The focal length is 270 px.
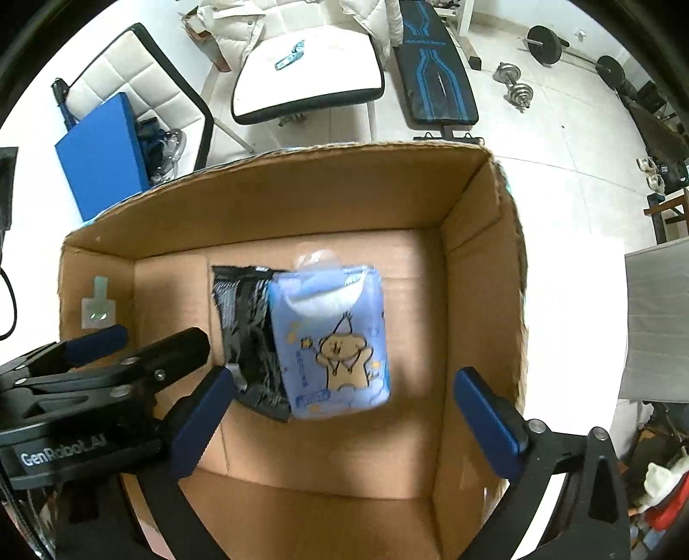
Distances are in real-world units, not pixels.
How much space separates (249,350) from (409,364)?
0.363ft

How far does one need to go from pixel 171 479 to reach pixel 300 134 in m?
1.09

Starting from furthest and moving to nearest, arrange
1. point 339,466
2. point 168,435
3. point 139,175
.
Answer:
point 139,175 > point 339,466 > point 168,435

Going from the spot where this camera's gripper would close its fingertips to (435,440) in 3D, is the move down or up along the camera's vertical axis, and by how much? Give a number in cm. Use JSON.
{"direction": "down", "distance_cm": 7.3}

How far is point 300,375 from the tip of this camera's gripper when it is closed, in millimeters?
34

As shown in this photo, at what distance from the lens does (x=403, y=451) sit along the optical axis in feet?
0.55

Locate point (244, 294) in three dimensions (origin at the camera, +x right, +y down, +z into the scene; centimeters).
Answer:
(-7.0, 0.2, 17.9)

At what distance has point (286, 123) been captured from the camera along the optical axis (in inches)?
35.69

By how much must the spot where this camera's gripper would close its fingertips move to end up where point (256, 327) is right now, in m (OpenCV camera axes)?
(-0.062, -0.012, 0.047)

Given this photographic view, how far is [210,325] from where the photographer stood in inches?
7.52

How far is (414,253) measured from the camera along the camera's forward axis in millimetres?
171

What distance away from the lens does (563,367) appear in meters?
0.72

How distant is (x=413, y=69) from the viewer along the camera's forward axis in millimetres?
710

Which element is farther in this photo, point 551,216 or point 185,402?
point 551,216

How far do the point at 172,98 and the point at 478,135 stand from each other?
1031 millimetres

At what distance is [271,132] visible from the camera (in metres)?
0.92

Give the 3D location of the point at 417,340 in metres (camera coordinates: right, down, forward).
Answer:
(0.048, 0.032, 0.169)

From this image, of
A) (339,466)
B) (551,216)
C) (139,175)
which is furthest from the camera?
(551,216)

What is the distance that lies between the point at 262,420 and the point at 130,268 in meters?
0.20

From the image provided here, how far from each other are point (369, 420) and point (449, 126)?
100.9 centimetres

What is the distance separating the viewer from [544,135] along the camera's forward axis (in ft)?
2.52

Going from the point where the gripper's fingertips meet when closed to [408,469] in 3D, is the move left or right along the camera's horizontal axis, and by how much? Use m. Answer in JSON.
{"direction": "right", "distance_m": 0.048}

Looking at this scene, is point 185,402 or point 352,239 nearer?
point 185,402

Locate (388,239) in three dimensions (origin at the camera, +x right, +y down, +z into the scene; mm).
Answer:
(29, -35, 174)

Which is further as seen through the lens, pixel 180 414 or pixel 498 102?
pixel 498 102

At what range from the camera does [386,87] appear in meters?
0.82

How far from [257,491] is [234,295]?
170 millimetres
